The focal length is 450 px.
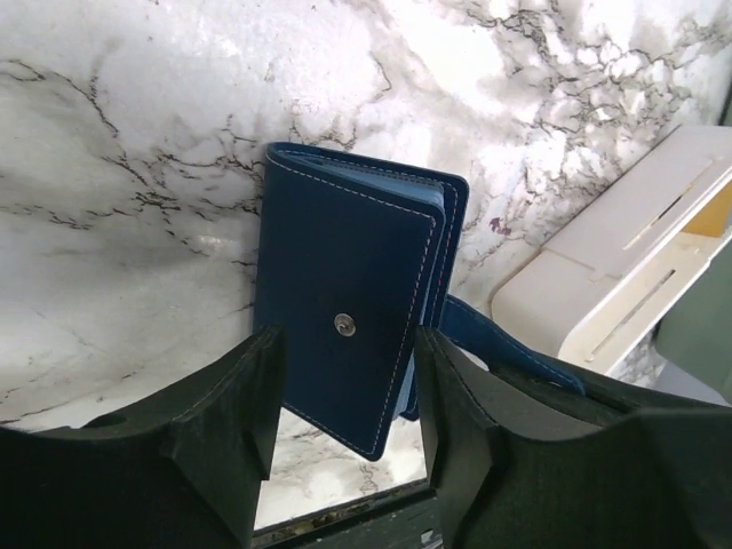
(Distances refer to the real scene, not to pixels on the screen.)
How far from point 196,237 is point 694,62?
1.289ft

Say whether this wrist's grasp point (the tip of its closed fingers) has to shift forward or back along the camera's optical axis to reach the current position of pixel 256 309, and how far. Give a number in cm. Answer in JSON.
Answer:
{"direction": "forward", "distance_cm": 3.4}

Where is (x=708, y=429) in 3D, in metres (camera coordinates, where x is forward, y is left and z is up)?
(0.033, -0.025, -0.011)

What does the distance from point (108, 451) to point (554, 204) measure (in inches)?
12.10

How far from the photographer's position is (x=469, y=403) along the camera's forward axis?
8.3cm

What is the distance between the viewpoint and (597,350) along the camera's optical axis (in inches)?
13.31

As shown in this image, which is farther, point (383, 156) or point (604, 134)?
point (604, 134)

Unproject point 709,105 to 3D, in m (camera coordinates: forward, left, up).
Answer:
(0.391, -0.300, 0.154)

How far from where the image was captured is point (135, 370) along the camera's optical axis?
0.173m

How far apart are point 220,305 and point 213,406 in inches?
4.28

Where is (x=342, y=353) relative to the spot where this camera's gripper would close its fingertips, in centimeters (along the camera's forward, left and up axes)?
(1.5, 0.3, -0.8)

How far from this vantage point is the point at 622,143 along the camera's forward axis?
1.075 ft

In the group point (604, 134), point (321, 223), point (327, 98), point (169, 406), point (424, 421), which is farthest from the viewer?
point (604, 134)

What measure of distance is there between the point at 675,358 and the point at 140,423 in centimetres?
66.5

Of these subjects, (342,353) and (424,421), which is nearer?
(424,421)

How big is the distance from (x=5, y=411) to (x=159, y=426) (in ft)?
0.421

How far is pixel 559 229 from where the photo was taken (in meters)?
0.324

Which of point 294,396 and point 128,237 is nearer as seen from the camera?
point 128,237

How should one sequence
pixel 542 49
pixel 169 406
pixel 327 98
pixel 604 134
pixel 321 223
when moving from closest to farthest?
pixel 169 406
pixel 321 223
pixel 327 98
pixel 542 49
pixel 604 134

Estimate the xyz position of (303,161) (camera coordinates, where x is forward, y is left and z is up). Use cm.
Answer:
(15.4, 2.3, 4.1)

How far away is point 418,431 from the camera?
32.3cm

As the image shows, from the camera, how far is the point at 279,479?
0.834ft

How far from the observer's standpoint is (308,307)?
16.6cm

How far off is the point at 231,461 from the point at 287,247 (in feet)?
0.287

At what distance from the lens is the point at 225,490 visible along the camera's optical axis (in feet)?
0.287

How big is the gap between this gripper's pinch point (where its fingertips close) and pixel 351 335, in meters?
0.011

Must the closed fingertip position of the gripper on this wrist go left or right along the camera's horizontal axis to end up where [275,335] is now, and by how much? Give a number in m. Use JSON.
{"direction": "left", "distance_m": 0.021}
